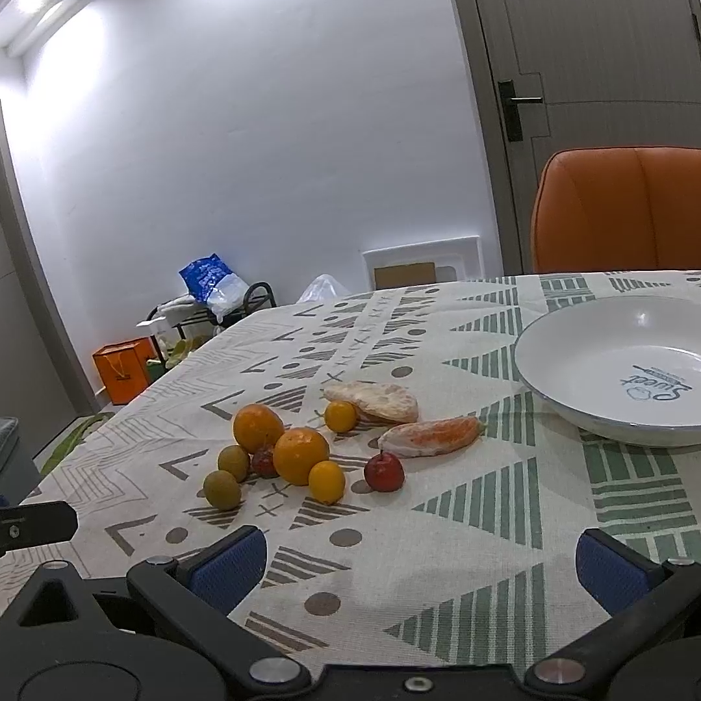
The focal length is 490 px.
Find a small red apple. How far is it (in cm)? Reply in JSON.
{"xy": [384, 473], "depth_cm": 29.2}
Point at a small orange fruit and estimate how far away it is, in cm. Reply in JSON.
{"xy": [301, 447], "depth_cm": 30.7}
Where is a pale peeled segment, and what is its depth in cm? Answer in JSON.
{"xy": [392, 403], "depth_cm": 34.4}
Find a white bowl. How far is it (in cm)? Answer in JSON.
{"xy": [648, 371], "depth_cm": 34.6}
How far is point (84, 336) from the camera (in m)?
2.318
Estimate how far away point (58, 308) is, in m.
2.129
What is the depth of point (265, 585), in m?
0.241
